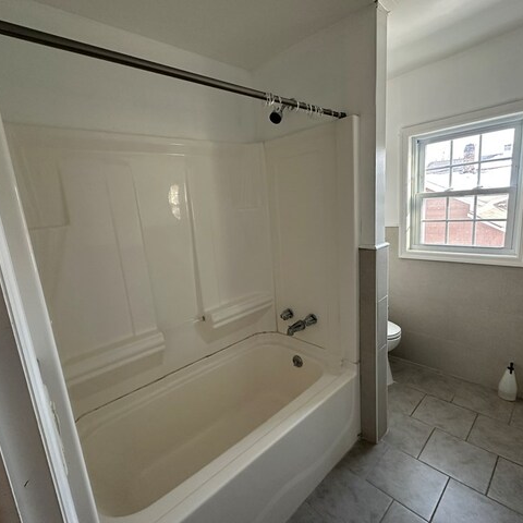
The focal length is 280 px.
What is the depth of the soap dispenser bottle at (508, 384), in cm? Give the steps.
Endpoints: (511, 361), (511, 401)
Actual span ≈ 26.7 cm
Span in pixels = 401 − 361 = 40 px
Depth = focal length × actual span / span in pixels = 280 × 26.7 / 40 = 186.9 cm
